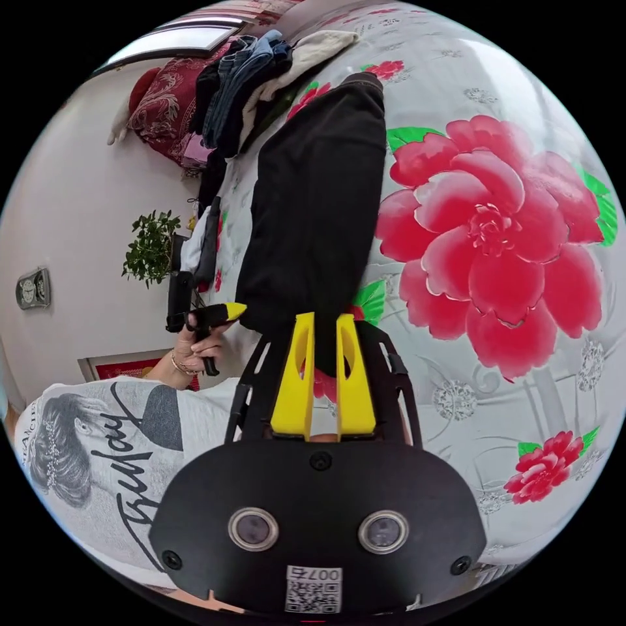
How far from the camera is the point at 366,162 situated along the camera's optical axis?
0.473 ft

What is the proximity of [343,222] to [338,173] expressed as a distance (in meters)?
0.06

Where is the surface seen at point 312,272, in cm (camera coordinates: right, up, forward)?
(0.3, 5.3, 20.2)

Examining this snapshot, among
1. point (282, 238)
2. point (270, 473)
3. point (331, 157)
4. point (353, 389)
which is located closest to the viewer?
point (270, 473)

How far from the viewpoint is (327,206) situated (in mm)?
178

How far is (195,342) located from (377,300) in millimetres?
310

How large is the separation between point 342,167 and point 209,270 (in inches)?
25.96

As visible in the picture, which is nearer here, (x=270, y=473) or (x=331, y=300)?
(x=270, y=473)

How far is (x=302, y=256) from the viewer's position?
218 mm

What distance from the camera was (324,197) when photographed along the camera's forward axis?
0.584ft

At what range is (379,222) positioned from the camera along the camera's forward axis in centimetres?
15.3

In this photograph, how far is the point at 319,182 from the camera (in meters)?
0.18

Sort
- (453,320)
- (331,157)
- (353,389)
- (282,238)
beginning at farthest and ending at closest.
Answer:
1. (282,238)
2. (331,157)
3. (453,320)
4. (353,389)

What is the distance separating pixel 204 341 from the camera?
0.29m

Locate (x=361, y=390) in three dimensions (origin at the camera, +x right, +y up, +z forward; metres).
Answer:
(0.021, -0.029, 0.071)

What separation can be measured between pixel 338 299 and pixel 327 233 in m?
0.07

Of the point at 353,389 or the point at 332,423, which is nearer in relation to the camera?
the point at 353,389

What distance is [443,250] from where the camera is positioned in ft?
0.38

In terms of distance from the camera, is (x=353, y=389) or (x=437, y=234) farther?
(x=437, y=234)

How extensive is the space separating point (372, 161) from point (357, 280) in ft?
0.43

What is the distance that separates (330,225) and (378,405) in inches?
6.87

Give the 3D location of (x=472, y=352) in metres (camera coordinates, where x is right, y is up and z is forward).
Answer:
(0.118, -0.023, 0.101)

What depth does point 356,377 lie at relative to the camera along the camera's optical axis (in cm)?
7.6
